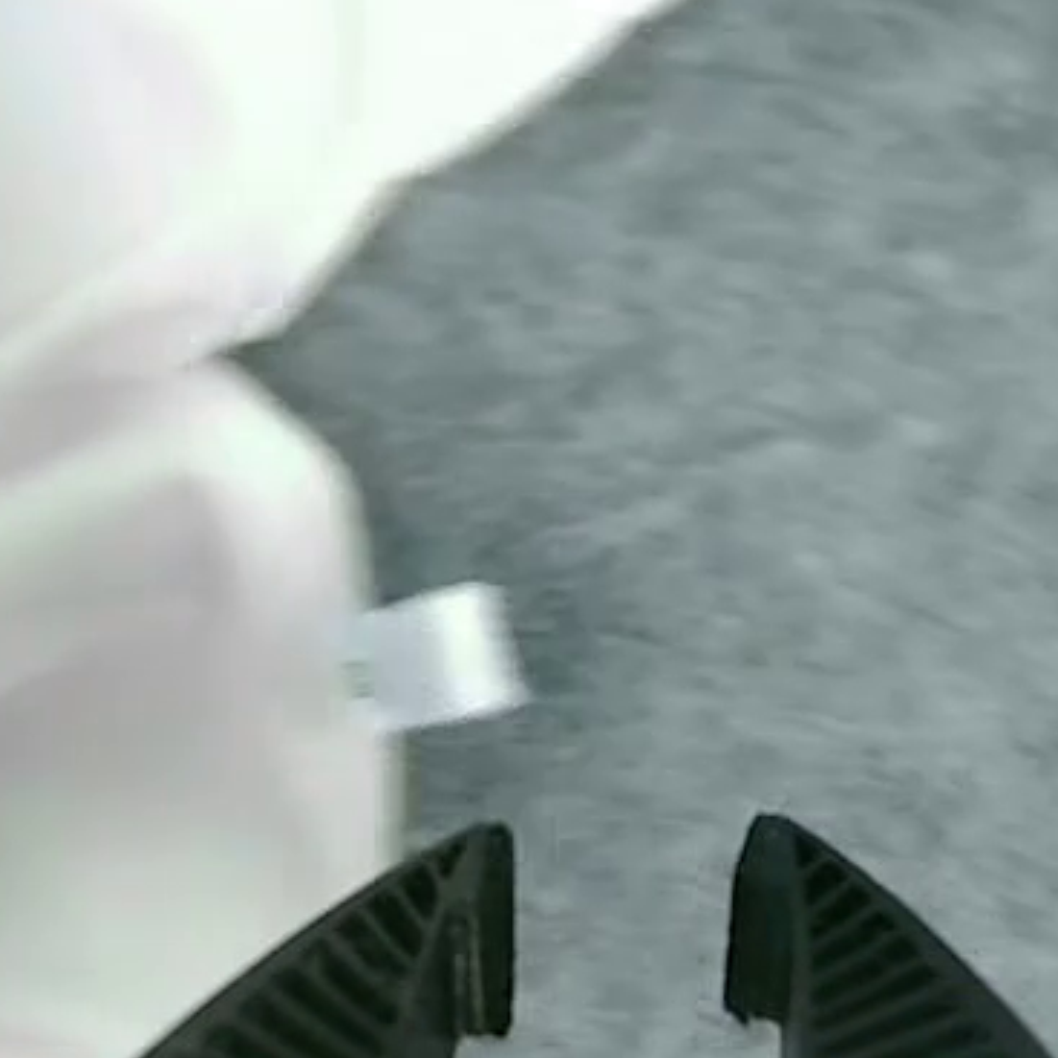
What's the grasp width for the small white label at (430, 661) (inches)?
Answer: 0.8 inches.
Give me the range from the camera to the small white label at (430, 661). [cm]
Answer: 15.7 centimetres.
